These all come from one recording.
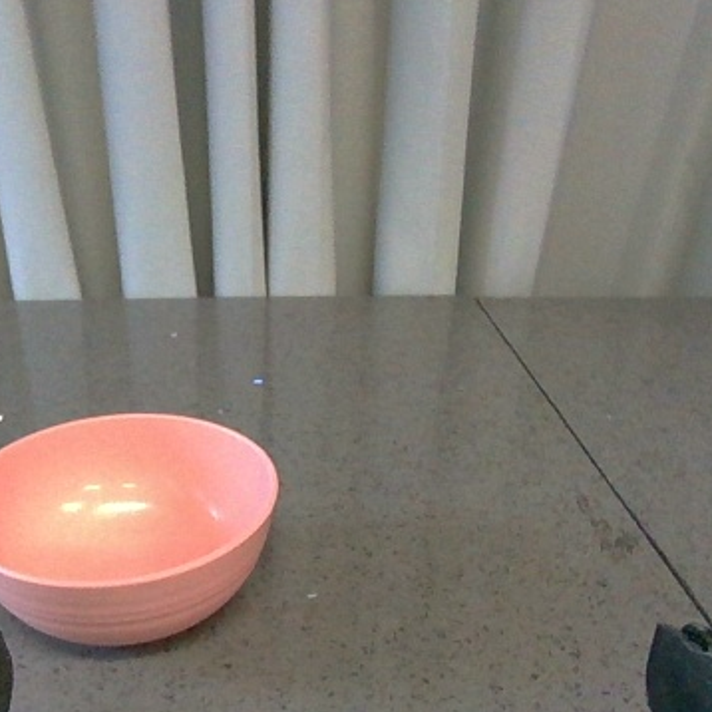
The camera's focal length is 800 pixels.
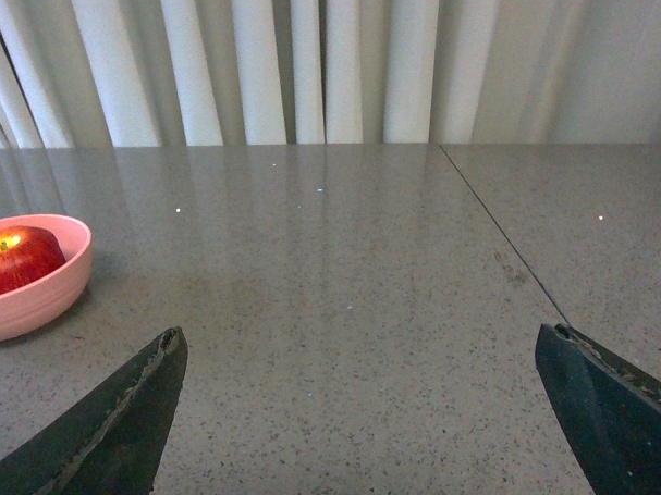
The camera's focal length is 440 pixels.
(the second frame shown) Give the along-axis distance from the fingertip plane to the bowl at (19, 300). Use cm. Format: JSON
{"result_cm": 15.2}

